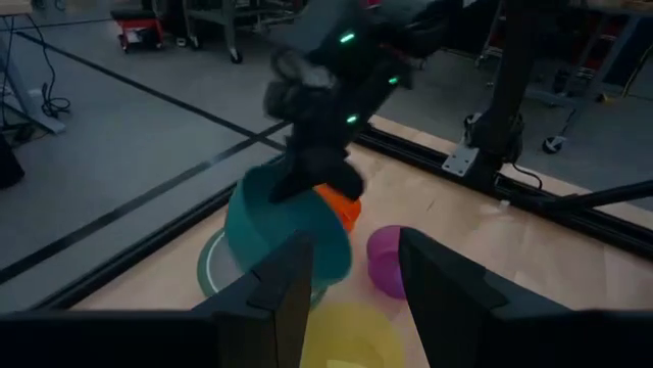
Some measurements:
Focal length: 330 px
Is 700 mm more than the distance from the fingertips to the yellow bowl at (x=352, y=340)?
Yes
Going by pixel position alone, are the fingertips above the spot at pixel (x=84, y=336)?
Yes
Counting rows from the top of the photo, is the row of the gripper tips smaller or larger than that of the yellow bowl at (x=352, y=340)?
Smaller
